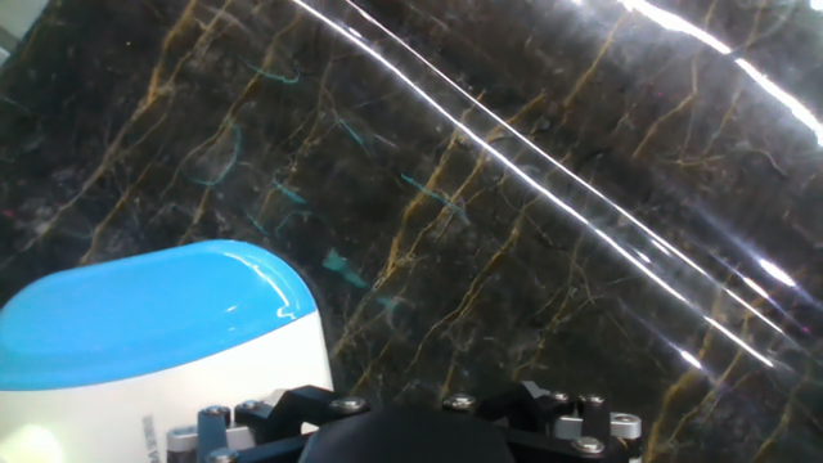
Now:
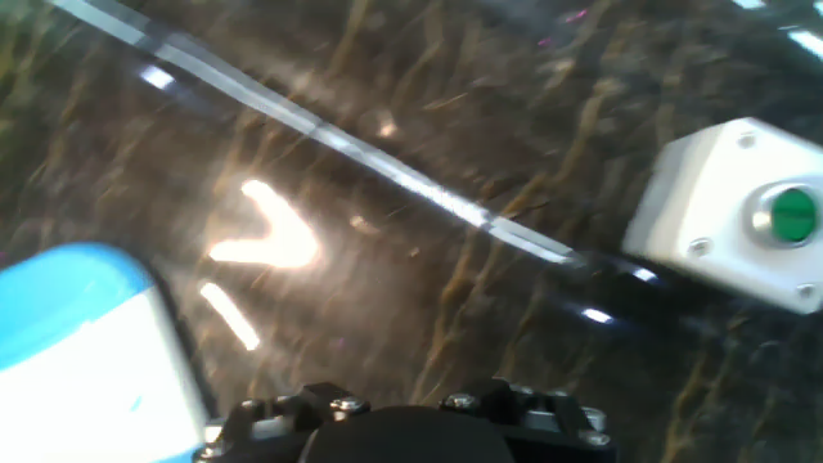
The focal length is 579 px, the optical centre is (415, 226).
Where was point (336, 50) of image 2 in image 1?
[577, 77]
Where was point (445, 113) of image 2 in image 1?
[694, 173]
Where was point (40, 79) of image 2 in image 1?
[227, 43]
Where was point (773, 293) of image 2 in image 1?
out of view
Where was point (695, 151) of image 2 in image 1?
out of view
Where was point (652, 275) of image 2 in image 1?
out of view
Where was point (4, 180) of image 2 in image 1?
[157, 150]
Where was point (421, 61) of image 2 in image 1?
[675, 107]
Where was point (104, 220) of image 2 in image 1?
[266, 219]
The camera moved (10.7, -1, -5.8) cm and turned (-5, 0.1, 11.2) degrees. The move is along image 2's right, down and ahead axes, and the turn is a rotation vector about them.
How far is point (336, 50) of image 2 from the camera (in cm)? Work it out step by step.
In image 1: (577, 77)
Lens distortion: small
Without the rotation = (577, 77) rotated by (5, -0.1, -11.2) degrees = (543, -8)
Disparity in x = 543 - 336 = 207 px
Pixels from centre = 543 - 415 = 128 px
Depth = (focal length * move right - pixels from centre * move ahead) / disparity = (579 * 10.7 - 128 * (-5.8)) / 207 = (6195.3 - (-742.4)) / 207 = 6937.7 / 207 = 33.5 cm
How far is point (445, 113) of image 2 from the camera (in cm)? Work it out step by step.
In image 1: (694, 173)
Lens distortion: small
Without the rotation = (694, 173) rotated by (5, -0.1, -11.2) degrees = (676, 68)
Disparity in x = 676 - 445 = 231 px
Pixels from centre = 676 - 415 = 261 px
Depth = (focal length * move right - pixels from centre * move ahead) / disparity = (579 * 10.7 - 261 * (-5.8)) / 231 = (6195.3 - (-1513.8)) / 231 = 7709.1 / 231 = 33.4 cm
